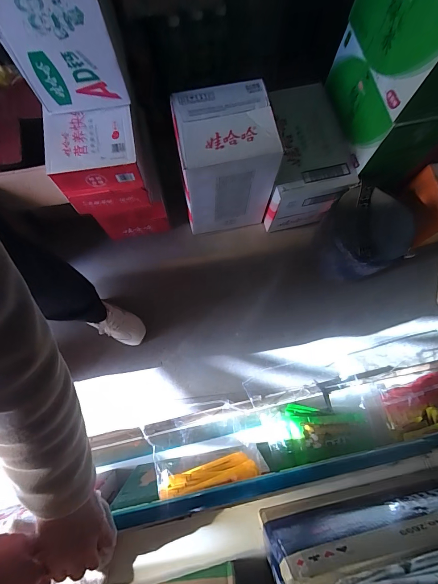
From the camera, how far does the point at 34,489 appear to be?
0.306 m

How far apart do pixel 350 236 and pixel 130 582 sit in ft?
3.028

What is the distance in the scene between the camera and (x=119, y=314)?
1030 mm

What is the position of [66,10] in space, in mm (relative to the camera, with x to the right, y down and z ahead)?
(-295, -546, 598)

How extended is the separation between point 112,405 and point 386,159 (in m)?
1.151

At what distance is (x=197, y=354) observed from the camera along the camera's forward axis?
1065 mm

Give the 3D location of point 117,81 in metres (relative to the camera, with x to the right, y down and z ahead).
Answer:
(-0.245, -0.511, 0.750)

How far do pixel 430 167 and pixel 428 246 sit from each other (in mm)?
323

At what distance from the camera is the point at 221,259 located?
1113 millimetres

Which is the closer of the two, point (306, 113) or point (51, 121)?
point (51, 121)

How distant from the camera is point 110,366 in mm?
1048

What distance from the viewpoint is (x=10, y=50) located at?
65.8 cm

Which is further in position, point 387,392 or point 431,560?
point 387,392

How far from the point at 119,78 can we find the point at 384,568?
98.6cm

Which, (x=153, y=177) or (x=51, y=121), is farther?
(x=153, y=177)

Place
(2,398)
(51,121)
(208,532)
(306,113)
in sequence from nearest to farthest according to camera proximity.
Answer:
(2,398), (208,532), (51,121), (306,113)

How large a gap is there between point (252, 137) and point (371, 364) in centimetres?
86.0

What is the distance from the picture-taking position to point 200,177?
2.675 feet

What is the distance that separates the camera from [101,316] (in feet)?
3.139

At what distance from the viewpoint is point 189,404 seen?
1038 mm

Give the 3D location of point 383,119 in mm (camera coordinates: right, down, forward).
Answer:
(432, -454, 813)

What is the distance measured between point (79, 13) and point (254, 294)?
83.7cm

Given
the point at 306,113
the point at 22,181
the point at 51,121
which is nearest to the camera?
the point at 51,121
